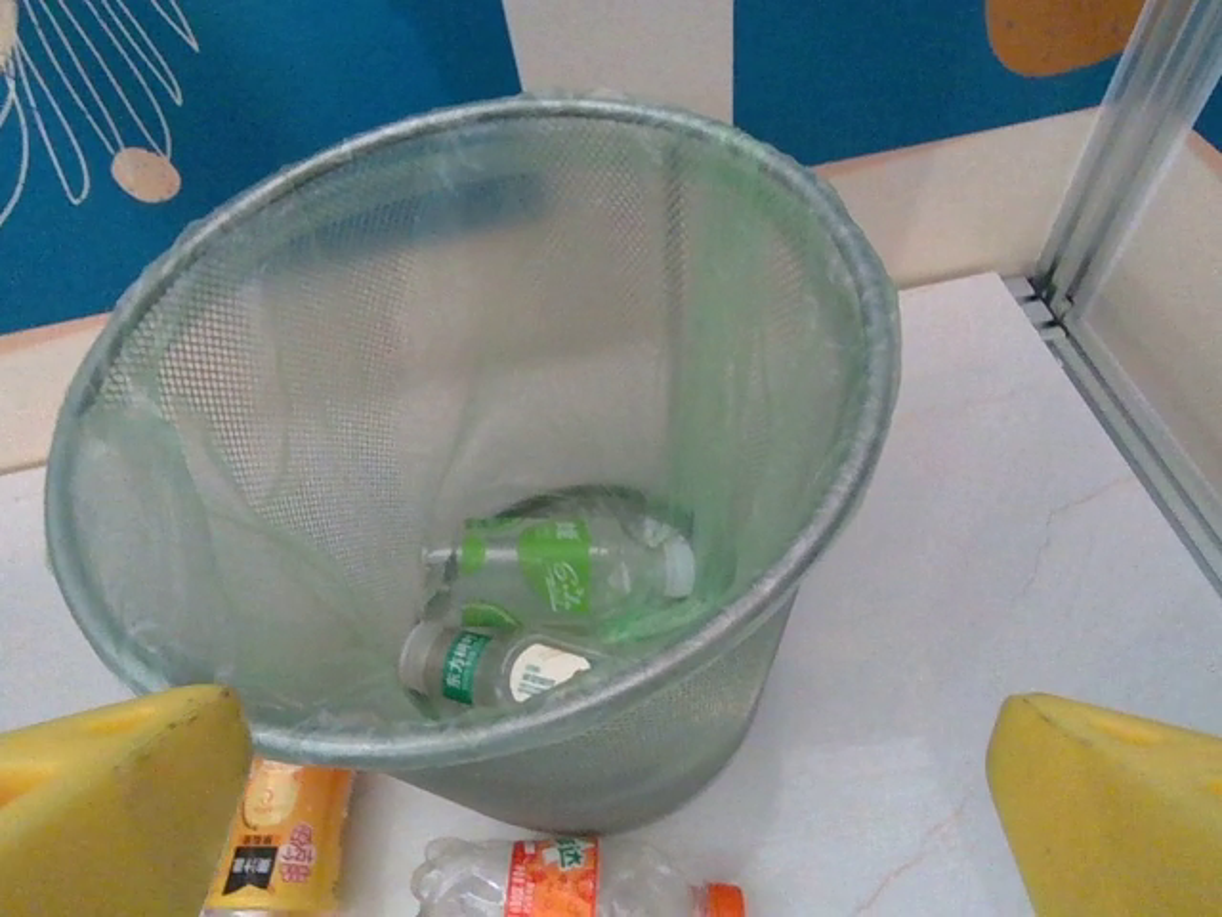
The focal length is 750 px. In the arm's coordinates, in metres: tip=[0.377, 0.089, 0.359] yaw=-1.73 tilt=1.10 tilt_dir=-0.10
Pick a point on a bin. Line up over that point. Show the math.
Bin: pixel (841, 497)
Spot straight below the gripper: below the picture
Error right in the picture ≈ 0.047 m
Error up in the picture ≈ 0.073 m
Picture right, in the arm's axes = (cos(yaw), sin(yaw)) = (cos(-1.73), sin(-1.73)) = (-0.159, -0.987)
Picture up, in the arm's axes = (-sin(yaw), cos(yaw)) = (0.987, -0.159)
Move = error right × picture right + error up × picture up = 0.047 × (-0.159, -0.987) + 0.073 × (0.987, -0.159) = (0.065, -0.058) m
New position = tip + move = (0.377, 0.089) + (0.065, -0.058) = (0.442, 0.031) m
Length of the move = √(0.065² + (-0.058)²) = 0.087 m
Lined up already (within 0.02 m)? 0.087 ≥ 0.02, so no
